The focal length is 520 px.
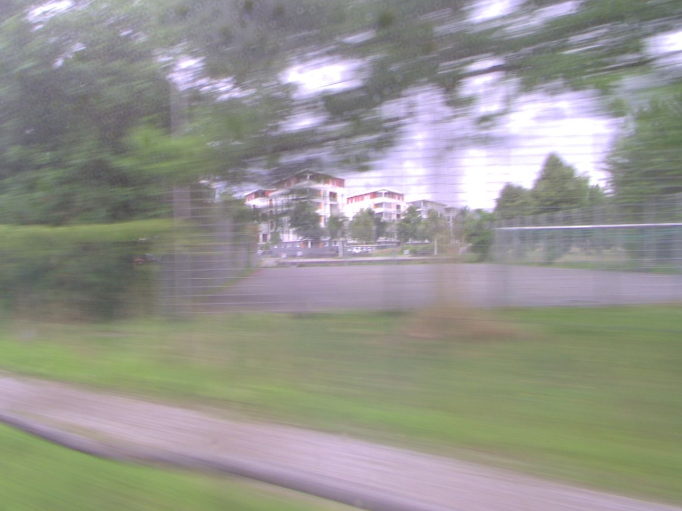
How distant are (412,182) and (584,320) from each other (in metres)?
4.67

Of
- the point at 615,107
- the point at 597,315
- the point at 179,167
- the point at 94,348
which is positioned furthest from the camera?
the point at 597,315

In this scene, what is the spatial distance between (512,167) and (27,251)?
1045cm

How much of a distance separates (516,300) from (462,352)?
676 centimetres

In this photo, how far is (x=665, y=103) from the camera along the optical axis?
6325 mm

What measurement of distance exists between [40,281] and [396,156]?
8602 millimetres

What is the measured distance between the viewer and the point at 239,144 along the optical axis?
27.3 feet

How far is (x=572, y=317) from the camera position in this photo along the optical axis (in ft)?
38.6

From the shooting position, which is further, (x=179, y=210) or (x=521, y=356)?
(x=179, y=210)

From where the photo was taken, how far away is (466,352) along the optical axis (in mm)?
7421

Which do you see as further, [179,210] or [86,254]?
[179,210]

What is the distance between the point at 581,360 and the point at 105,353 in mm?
6511

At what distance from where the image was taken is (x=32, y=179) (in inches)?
476

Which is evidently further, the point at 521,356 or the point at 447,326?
the point at 447,326

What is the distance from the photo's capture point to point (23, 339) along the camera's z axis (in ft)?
24.5

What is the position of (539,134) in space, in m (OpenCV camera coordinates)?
(4.68, -2.76, 12.95)

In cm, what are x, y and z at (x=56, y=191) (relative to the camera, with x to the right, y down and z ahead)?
(-641, -138, 1129)

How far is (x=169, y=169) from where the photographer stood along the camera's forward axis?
771 centimetres

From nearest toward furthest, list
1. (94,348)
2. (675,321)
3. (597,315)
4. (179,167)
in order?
(94,348) → (179,167) → (675,321) → (597,315)

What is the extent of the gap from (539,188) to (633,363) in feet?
148

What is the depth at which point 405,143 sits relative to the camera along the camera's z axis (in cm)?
1077

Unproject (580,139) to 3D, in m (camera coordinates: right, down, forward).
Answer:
(5.64, -2.66, 13.06)

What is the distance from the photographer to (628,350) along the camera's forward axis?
7868 mm
